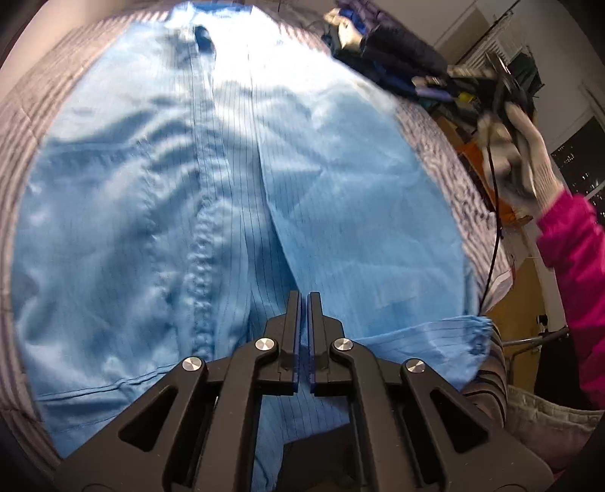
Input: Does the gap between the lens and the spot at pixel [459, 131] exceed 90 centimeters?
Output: Yes.
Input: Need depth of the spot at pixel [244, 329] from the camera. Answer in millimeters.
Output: 118 millimeters.
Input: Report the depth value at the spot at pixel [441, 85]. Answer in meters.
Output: 0.21 meters.
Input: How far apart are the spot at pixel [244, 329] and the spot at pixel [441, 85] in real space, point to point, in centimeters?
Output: 34 centimeters.
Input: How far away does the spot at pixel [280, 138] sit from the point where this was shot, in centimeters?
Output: 19 centimeters.
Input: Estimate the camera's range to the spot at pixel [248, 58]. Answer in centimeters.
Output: 25 centimeters.
